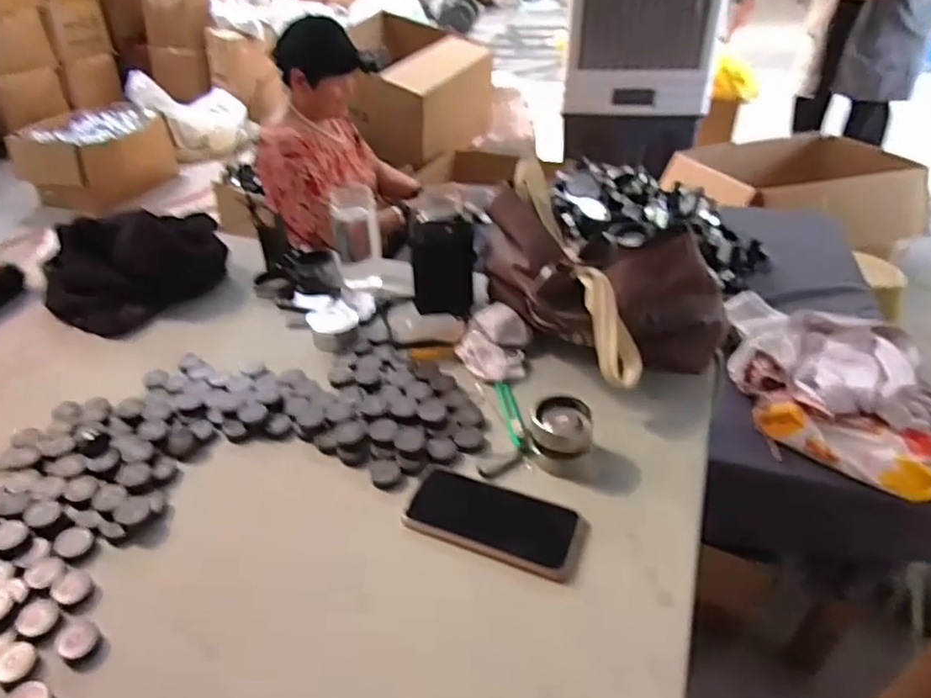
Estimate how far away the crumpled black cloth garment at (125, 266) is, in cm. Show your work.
Opposite edges: (43, 271), (227, 271)
Physical span parallel to the image plane ≈ 30.3 cm
Apparent span = 227 - 43 = 184 px
Focal length ≈ 630 px
Depth = focal length · physical span / apparent span = 630 · 30.3 / 184 = 103.7 cm
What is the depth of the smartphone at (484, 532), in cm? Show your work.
Opposite edges: (413, 494), (580, 556)
Physical span parallel to the image plane ≈ 17.3 cm
Apparent span = √((580 - 413)² + (556 - 494)²) = 178 px
Depth = focal length · physical span / apparent span = 630 · 17.3 / 178 = 61.2 cm
